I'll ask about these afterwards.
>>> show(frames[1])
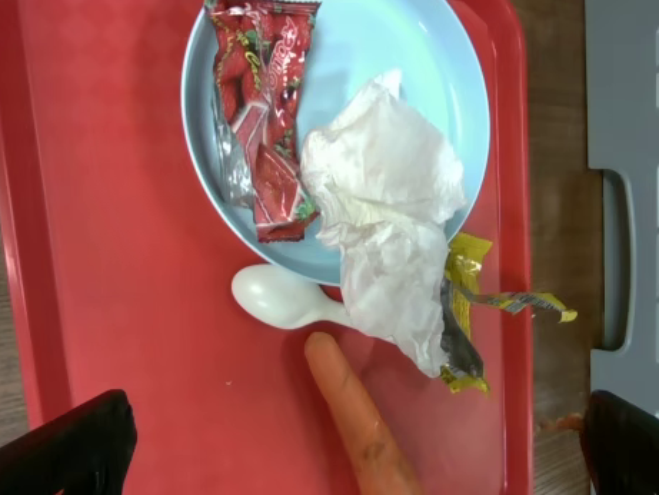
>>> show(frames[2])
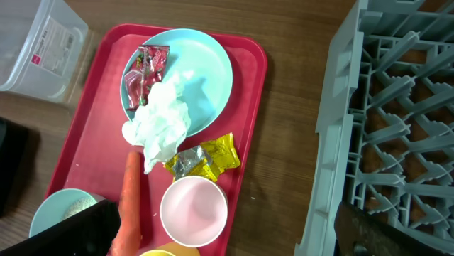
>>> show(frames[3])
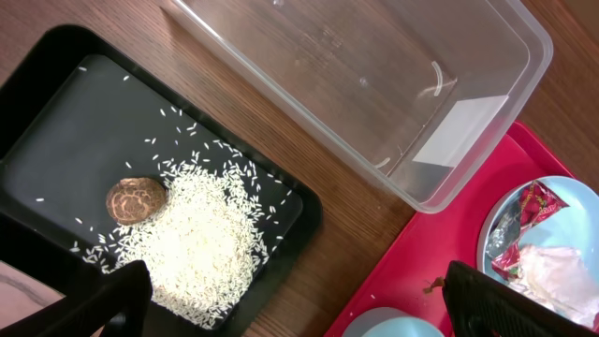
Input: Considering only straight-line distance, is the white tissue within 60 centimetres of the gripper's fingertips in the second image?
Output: yes
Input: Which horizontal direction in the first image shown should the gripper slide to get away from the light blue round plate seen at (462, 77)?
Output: left
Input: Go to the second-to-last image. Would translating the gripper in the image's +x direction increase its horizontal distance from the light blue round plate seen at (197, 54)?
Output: yes
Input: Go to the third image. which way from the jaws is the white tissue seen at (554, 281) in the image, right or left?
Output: right
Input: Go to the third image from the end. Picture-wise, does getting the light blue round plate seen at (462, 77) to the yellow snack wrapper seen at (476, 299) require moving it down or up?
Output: down
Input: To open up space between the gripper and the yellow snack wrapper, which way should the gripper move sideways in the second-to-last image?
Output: right
